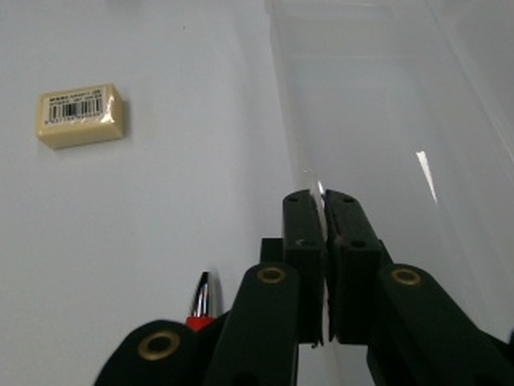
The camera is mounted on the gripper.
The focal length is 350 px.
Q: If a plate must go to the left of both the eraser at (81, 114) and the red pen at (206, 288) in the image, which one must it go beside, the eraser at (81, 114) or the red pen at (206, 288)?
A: the eraser
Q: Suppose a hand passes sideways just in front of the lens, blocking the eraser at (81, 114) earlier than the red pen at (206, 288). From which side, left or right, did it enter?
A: left
